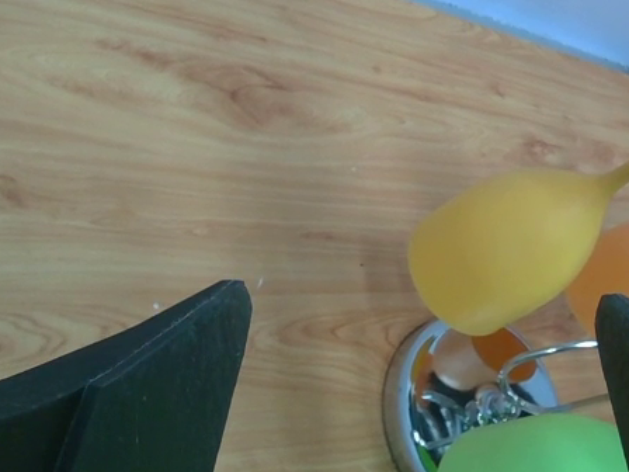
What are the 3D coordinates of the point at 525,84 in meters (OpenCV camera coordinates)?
(0.227, -0.163, 0.623)

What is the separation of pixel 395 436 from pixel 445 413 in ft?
0.121

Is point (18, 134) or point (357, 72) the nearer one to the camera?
point (18, 134)

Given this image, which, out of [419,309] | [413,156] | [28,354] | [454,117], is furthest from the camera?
[454,117]

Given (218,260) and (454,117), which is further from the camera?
(454,117)

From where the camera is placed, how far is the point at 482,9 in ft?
2.129

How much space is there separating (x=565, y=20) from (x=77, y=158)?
585mm

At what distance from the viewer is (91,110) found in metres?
0.388

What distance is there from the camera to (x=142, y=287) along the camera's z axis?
0.357 m

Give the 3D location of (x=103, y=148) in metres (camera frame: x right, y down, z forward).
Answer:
(-0.122, -0.052, 0.382)

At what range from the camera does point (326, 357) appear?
1.273 ft

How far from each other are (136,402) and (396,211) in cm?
37.8

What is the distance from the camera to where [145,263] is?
1.193 feet

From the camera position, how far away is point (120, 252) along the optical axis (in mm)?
361

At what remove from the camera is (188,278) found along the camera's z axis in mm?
371

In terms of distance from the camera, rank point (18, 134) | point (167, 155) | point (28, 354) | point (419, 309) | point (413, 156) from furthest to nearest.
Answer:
1. point (413, 156)
2. point (419, 309)
3. point (167, 155)
4. point (18, 134)
5. point (28, 354)

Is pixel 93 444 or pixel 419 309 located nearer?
pixel 93 444

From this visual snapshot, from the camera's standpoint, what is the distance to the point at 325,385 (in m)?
0.379

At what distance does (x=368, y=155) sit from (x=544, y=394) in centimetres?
22.6

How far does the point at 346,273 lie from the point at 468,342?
9.9 cm

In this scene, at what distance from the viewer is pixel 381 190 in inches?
18.35

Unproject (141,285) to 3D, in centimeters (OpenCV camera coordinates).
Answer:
(-9.3, 2.7, 35.7)

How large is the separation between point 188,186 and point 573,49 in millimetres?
569
